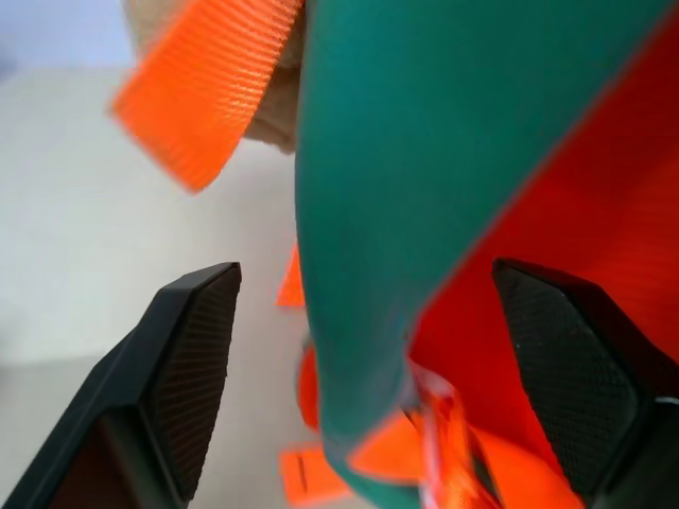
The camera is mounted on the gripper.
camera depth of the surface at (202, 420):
76 mm
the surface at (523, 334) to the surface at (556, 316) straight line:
15 mm
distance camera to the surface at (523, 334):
90 mm
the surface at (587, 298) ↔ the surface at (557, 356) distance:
12 mm
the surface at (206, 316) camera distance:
79 mm
